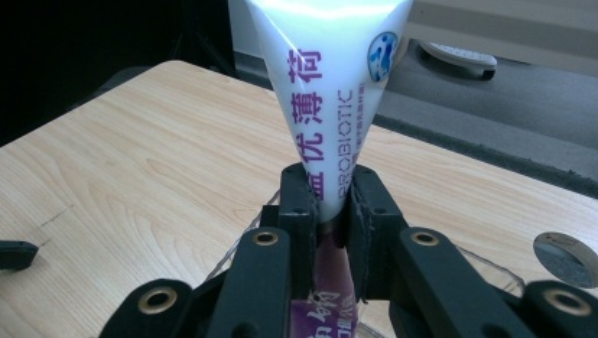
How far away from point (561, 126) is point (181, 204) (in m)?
1.59

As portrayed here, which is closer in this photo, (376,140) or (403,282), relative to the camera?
(403,282)

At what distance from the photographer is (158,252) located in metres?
0.26

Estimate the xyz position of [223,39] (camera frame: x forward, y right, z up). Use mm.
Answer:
(1443, -349, 596)

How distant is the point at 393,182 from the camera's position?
0.31 m

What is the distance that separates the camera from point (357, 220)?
0.08 m

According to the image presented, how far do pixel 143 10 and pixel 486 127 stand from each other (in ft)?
5.20

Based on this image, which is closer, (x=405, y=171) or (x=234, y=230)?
(x=234, y=230)

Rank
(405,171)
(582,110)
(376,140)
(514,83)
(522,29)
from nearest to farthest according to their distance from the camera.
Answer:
(405,171)
(376,140)
(522,29)
(582,110)
(514,83)

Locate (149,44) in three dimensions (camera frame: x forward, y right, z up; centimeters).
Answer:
(151.2, -72.4, 60.6)

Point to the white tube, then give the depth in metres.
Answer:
(328,104), 0.071 metres

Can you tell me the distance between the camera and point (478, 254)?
0.26 metres

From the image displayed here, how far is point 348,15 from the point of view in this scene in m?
0.06

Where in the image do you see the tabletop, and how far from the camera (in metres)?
[137,162], 0.335 metres

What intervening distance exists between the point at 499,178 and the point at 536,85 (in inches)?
63.26

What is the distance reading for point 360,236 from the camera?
0.261 feet

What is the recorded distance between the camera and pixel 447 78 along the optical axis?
158.2 centimetres

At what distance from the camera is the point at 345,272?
95 mm

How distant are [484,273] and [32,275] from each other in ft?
1.17
